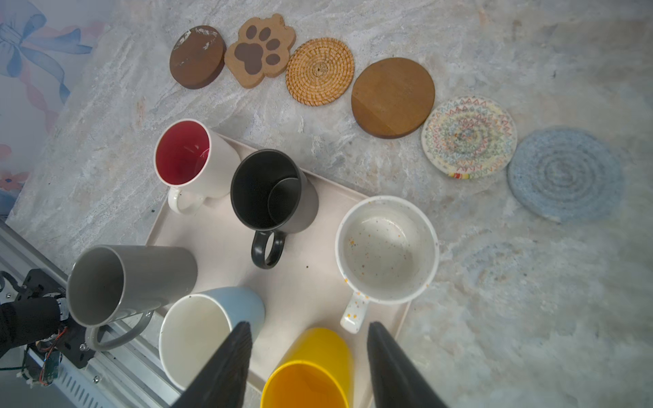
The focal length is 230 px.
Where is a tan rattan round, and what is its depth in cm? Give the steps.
Location: (320, 70)
Edge pixels: (286, 71), (354, 71)
Size in the image = 354 - 286 = 68 px
Real size ≈ 10.6 cm
Distance from the camera = focal length * real size / size in the image = 230 * 10.6 / 68 = 35.9 cm
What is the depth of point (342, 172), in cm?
32.4
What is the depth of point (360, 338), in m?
0.28
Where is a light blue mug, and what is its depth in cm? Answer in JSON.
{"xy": [208, 336], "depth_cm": 27.7}
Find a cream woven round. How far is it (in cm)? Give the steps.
Location: (468, 136)
Edge pixels: (463, 96), (475, 178)
Size in the image = sqrt((475 - 463)^2 + (178 - 96)^2) = 83 px
Real size ≈ 10.2 cm
Distance from the camera = focal length * real size / size in the image = 230 * 10.2 / 83 = 28.3 cm
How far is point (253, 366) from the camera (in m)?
0.31
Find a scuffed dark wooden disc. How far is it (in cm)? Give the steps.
Location: (197, 56)
Edge pixels: (175, 80), (220, 34)
Size in the image = sqrt((220 - 175)^2 + (80 - 34)^2) = 64 px
Real size ≈ 10.9 cm
Distance from the camera = focal length * real size / size in the image = 230 * 10.9 / 64 = 39.2 cm
